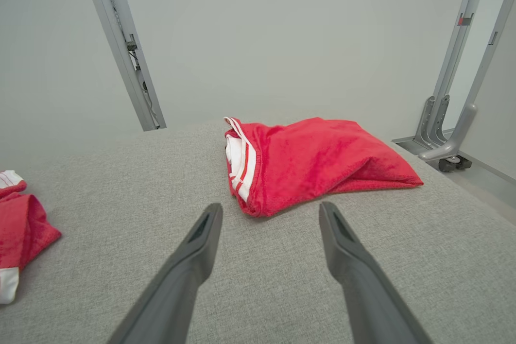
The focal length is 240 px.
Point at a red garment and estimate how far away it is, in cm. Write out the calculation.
Location: (307, 160)
Edge pixels: (228, 166), (410, 166)
Size in the image = 410 - 228 = 182 px
Actual size: about 20.3 cm
Distance = focal length * actual size / size in the image = 240 * 20.3 / 182 = 26.8 cm
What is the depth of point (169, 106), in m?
0.720
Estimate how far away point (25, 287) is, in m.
0.180
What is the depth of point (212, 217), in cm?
9.4
